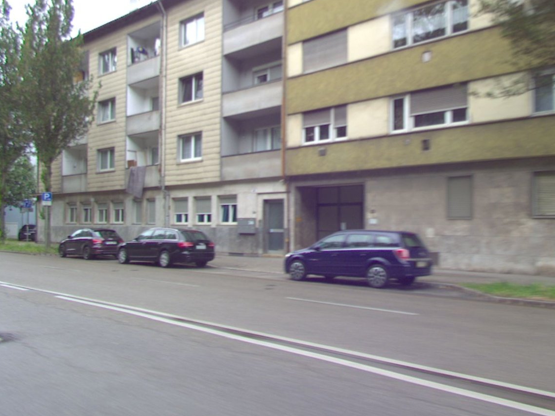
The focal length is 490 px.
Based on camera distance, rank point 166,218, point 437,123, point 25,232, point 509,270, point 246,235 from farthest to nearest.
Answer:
1. point 25,232
2. point 166,218
3. point 246,235
4. point 437,123
5. point 509,270

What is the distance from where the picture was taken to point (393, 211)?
678 inches

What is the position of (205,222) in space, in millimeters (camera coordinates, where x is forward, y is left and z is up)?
(24799, 3568, -703)

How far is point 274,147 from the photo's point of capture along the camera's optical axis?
75.5 feet

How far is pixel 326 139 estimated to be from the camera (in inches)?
774

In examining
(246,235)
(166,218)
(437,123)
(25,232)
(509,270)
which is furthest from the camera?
(25,232)

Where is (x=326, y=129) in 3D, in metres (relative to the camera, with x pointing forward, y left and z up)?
(19.17, -1.94, 3.01)

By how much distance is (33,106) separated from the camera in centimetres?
2563

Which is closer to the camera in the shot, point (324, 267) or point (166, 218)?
point (324, 267)

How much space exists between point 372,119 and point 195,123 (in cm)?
1039

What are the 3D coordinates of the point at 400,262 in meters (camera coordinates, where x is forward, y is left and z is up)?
(11.84, -3.05, -1.31)

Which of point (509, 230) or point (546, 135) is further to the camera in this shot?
point (509, 230)

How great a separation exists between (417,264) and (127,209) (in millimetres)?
21233

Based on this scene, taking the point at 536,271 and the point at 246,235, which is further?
the point at 246,235

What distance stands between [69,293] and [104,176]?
1977 cm

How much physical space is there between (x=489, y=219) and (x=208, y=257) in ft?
32.8

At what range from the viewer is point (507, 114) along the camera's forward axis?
46.7 ft

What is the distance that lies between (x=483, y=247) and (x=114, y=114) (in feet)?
78.0

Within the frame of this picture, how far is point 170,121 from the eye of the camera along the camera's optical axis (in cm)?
2632

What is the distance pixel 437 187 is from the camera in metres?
16.2

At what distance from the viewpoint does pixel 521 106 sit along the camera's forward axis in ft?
46.0

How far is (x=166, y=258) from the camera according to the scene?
730 inches

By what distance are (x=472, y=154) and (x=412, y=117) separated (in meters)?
2.62
